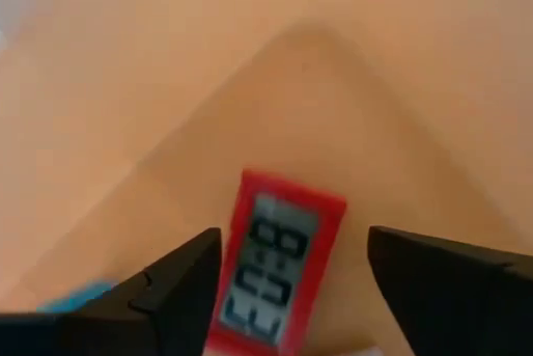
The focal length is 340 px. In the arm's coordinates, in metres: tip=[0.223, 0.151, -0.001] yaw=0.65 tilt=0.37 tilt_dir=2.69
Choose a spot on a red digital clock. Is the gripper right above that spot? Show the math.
Red digital clock: at (274, 272)
Where the gripper would land: (300, 240)
Offset right in the picture ≈ -0.008 m
Offset up in the picture ≈ -0.011 m
Picture right, in the arm's axes = (cos(yaw), sin(yaw)) = (cos(0.65), sin(0.65)) = (0.796, 0.605)
Picture up, in the arm's axes = (-sin(yaw), cos(yaw)) = (-0.605, 0.796)
Move = offset right · picture right + offset up · picture up = -0.008 · (0.796, 0.605) + (-0.011) · (-0.605, 0.796) = (0.000, -0.014) m
New position = tip + move = (0.223, 0.151) + (0.000, -0.014) = (0.223, 0.137) m
Distance to move = √(0.000² + (-0.014)²) = 0.014 m
Lined up (within 0.02 m)? 0.014 < 0.02, so yes
